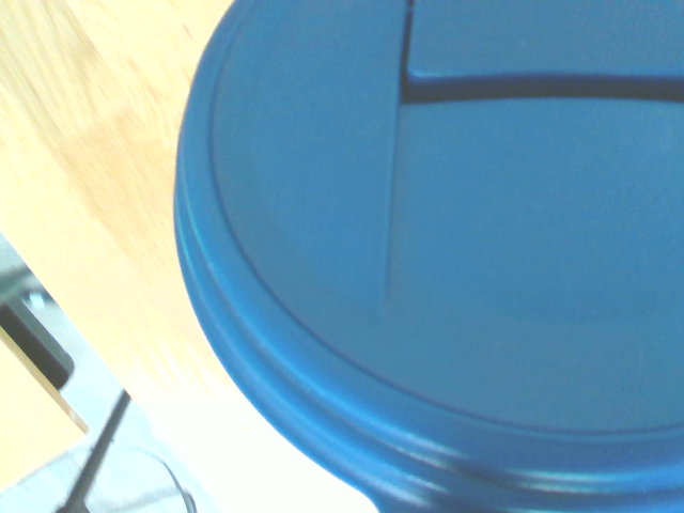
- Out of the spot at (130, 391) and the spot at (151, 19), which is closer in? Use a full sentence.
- Of the spot at (130, 391) and the spot at (151, 19), the camera is closer to the spot at (151, 19).
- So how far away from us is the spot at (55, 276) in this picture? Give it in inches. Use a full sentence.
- In this image, the depth of the spot at (55, 276) is roughly 15.0in.
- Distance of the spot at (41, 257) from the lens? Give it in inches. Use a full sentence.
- Judging by eye, the spot at (41, 257) is 14.8in from the camera.
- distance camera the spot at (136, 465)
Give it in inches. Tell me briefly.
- The spot at (136, 465) lies at roughly 65.2in from the camera.
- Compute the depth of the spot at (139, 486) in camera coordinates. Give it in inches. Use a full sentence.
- In camera coordinates, the spot at (139, 486) has a depth of 66.5in.
